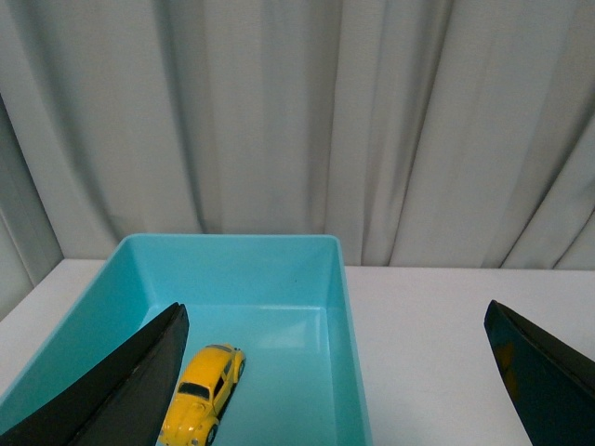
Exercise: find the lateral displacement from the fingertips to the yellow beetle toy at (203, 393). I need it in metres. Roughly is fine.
Left: 0.09 m
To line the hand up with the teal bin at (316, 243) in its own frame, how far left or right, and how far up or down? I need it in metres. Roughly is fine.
Right: 0.01 m / down: 0.16 m
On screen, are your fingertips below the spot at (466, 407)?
No
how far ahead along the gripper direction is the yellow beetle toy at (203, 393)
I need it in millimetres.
124 mm
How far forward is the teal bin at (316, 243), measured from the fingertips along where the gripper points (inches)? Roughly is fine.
11 in
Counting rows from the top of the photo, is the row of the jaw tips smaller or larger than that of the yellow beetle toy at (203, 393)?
Smaller
